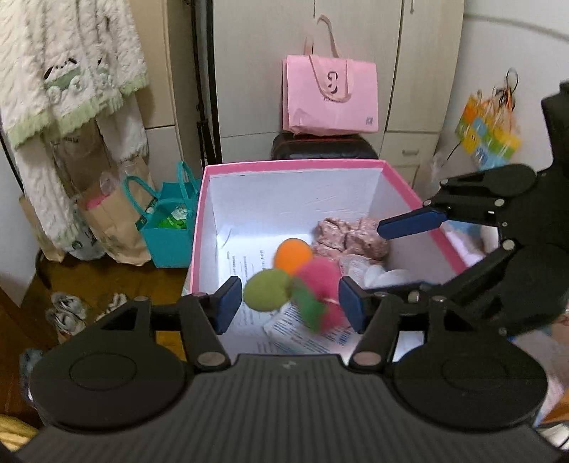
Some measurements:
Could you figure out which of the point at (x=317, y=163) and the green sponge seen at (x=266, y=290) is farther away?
The point at (x=317, y=163).

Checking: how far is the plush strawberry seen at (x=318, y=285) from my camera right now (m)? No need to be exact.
~0.21 m.

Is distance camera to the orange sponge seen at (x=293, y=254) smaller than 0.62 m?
Yes.

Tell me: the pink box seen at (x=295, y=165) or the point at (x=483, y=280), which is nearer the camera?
The point at (x=483, y=280).

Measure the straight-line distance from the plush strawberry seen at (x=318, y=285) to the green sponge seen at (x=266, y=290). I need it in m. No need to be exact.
~0.05 m.

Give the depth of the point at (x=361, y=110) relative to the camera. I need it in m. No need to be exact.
~0.81 m.

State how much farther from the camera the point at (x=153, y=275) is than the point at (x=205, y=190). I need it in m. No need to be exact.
~0.79 m.

